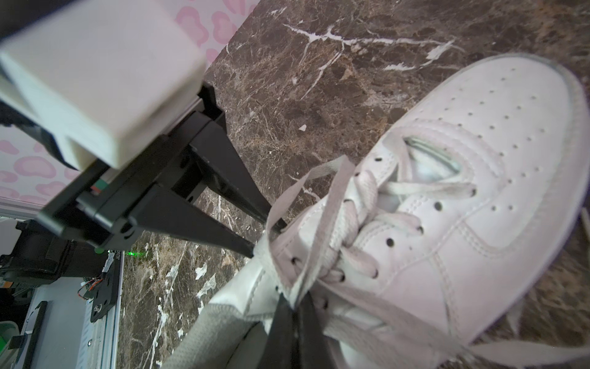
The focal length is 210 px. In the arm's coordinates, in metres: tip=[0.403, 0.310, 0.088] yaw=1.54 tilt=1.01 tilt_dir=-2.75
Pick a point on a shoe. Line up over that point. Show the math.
Shoe: at (526, 354)
Where the gripper would land: (351, 294)
Error right in the picture ≈ 0.088 m
Error up in the picture ≈ -0.023 m
Picture right, in the arm's axes = (cos(yaw), sin(yaw)) = (cos(1.54), sin(1.54)) = (0.031, 1.000)
Picture up, in the arm's axes = (-sin(yaw), cos(yaw)) = (-1.000, 0.031)
Move = error right × picture right + error up × picture up = 0.088 × (0.031, 1.000) + (-0.023) × (-1.000, 0.031) = (0.026, 0.087) m
Target = tip + move = (0.403, 0.310) + (0.026, 0.087) = (0.429, 0.397) m
Distance to move = √(0.026² + 0.087²) = 0.091 m
Already lined up (within 0.02 m)? 0.091 ≥ 0.02, so no
